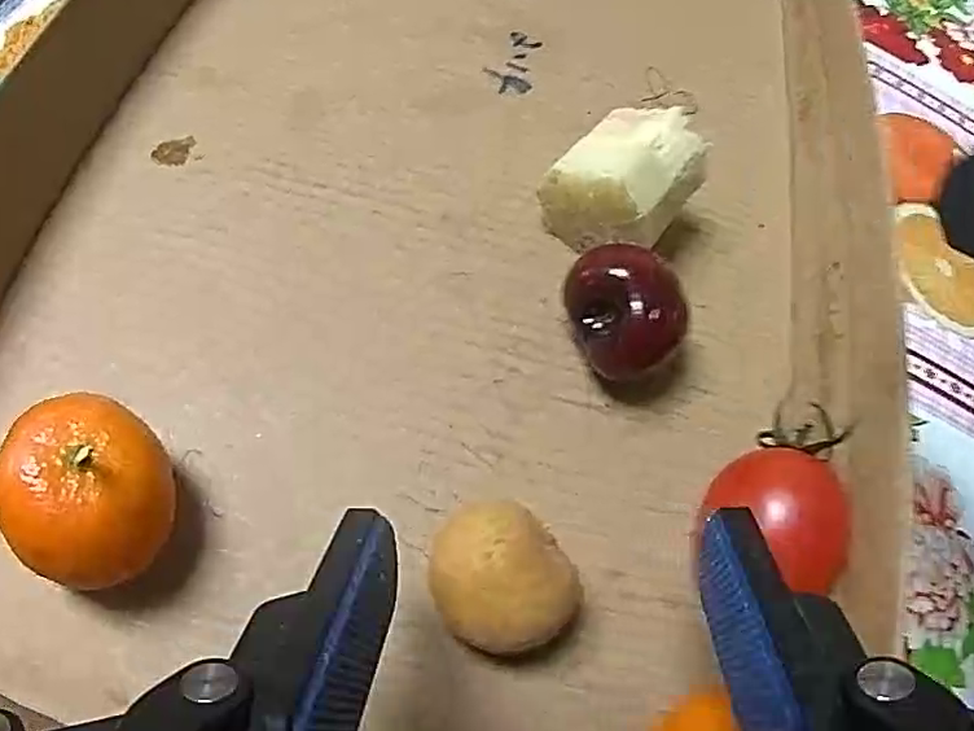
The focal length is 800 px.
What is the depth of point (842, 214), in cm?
19.6
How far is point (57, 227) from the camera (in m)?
0.17
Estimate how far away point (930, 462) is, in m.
0.19
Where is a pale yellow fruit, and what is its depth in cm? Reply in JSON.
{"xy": [505, 577], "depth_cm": 13.2}
